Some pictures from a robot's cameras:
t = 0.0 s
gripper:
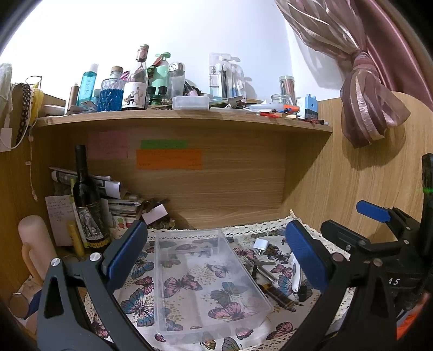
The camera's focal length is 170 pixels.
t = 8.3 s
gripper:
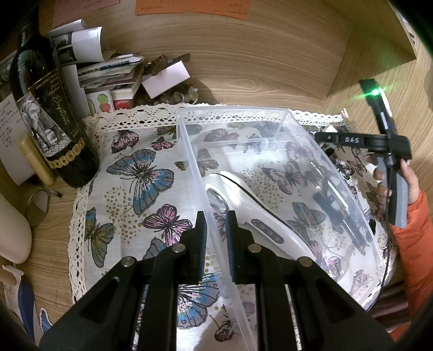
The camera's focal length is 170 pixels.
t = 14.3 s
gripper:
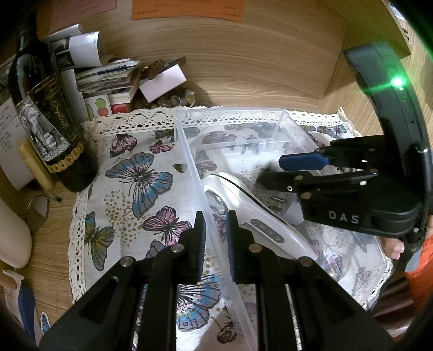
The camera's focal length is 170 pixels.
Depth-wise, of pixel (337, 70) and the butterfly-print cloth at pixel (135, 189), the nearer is the butterfly-print cloth at pixel (135, 189).
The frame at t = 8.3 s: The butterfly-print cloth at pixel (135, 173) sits 0.20 m from the camera.
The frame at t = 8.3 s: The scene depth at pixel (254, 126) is 0.23 m.
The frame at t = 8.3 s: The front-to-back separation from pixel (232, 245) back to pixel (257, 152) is 0.18 m.
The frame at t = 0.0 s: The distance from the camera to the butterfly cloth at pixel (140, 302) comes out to 0.22 m.
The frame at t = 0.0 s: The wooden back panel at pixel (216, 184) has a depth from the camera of 0.54 m.
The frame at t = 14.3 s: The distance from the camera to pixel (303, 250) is 0.13 m.
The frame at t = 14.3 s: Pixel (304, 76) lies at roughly 0.34 m from the camera.
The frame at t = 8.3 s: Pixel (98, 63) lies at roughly 0.15 m from the camera.
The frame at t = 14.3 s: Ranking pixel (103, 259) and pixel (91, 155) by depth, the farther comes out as pixel (91, 155).
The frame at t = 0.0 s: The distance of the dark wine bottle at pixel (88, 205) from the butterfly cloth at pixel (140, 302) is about 0.23 m.
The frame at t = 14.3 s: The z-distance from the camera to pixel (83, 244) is 0.13 m.
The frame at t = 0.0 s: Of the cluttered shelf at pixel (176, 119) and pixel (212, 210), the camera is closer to the cluttered shelf at pixel (176, 119).
